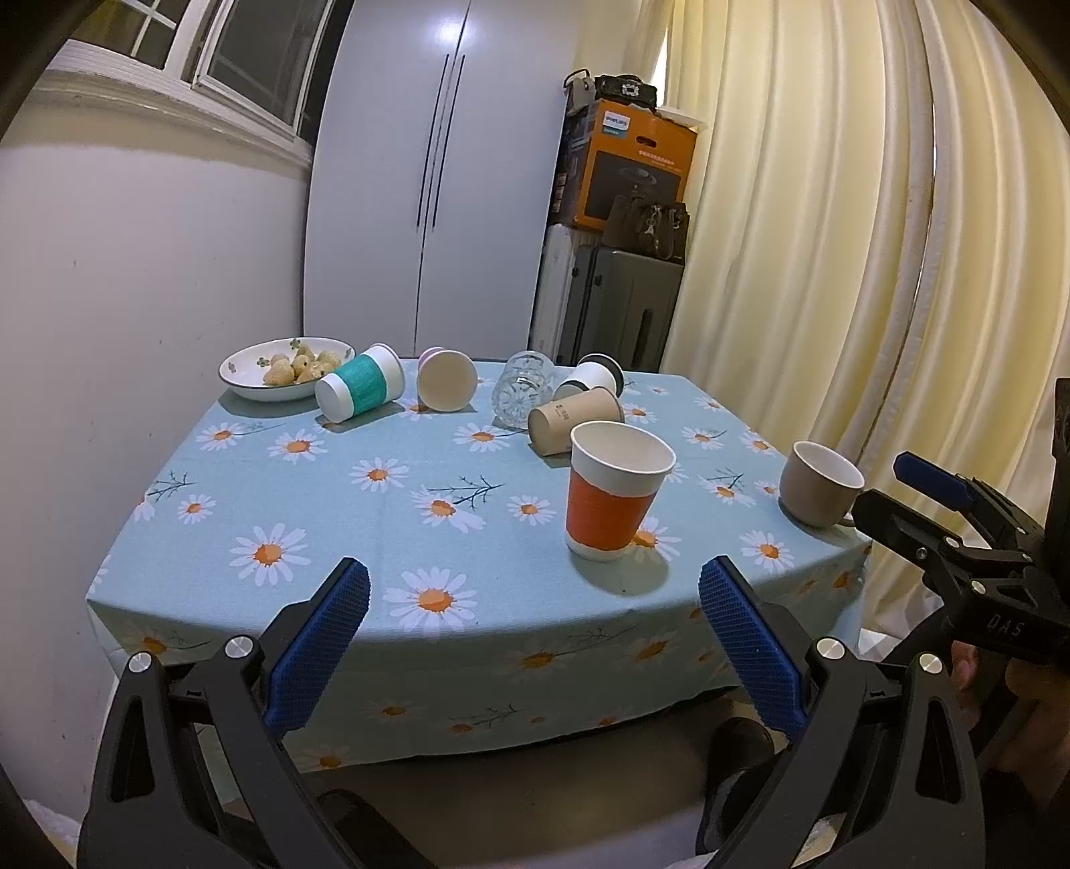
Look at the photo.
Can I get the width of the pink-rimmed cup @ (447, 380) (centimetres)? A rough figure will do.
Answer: 8
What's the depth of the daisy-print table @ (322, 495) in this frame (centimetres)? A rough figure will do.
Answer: 33
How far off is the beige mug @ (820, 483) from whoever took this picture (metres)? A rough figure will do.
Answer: 0.36
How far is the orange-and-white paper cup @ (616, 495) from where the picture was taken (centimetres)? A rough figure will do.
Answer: 28
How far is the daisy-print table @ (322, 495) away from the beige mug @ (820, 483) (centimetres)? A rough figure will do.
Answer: 49
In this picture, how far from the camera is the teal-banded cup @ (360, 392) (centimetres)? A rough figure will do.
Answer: 43
